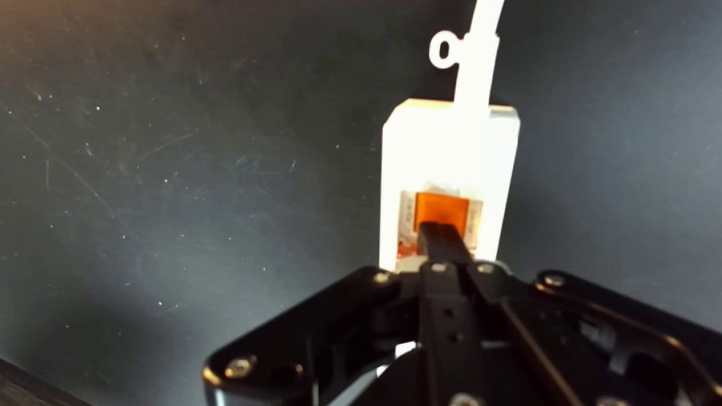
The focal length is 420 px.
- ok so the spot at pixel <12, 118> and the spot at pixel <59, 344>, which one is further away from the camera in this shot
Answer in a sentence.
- I think the spot at pixel <59, 344>.
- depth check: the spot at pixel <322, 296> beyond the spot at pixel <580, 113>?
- no
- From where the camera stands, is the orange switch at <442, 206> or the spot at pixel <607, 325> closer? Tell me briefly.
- the spot at pixel <607, 325>
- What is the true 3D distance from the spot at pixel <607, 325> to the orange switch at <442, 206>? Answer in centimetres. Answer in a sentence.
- The distance is about 8.0 cm.
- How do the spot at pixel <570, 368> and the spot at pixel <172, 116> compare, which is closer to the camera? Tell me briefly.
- The spot at pixel <570, 368>.
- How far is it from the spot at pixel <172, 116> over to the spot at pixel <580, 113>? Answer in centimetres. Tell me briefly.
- 21.1 cm
